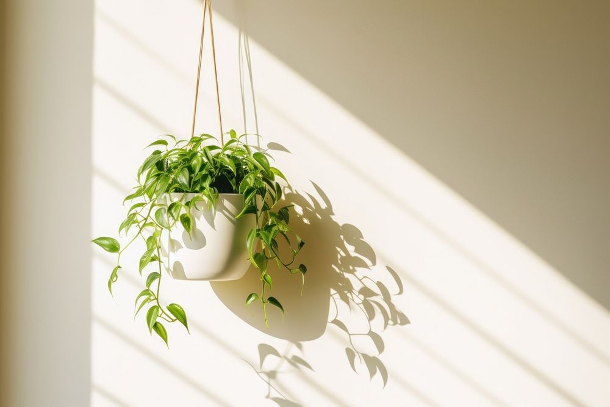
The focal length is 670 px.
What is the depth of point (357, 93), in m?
1.27
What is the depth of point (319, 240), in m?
1.27
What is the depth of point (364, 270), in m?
1.27
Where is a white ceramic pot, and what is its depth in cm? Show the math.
Position in the image: (210, 241)
Edge pixels: (179, 279), (242, 194)
Apparent size = √((242 − 179)² + (279 − 194)²) = 106 px
Actual size ≈ 17.6 cm
Distance = focal length × actual size / apparent size = 670 × 17.6 / 106 = 111.2 cm
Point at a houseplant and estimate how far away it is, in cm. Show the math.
Position in the image: (197, 196)
Edge pixels: (109, 278), (279, 170)
Apparent size = √((279 − 109)² + (278 − 170)²) = 201 px
Actual size ≈ 34.7 cm
Distance = focal length × actual size / apparent size = 670 × 34.7 / 201 = 115.7 cm
